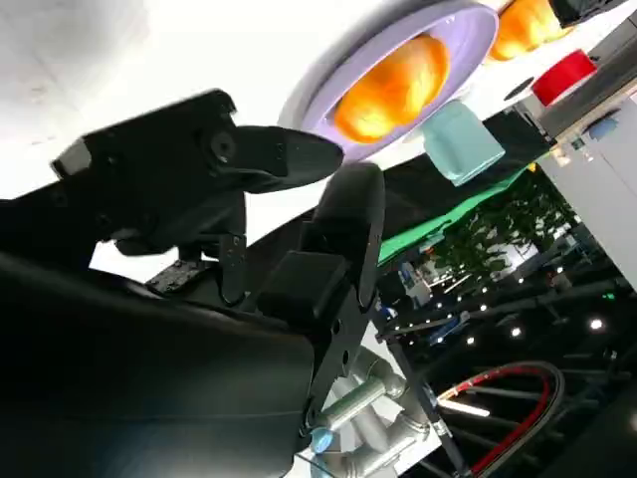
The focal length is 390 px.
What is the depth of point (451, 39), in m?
0.325
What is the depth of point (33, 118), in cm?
17.4
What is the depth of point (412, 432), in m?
1.644
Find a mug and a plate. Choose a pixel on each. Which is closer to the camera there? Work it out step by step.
Mug: at (459, 141), depth: about 50.5 cm
Plate: at (467, 30), depth: about 31.4 cm
Depths: 31.4 < 50.5
Closer to the camera: plate
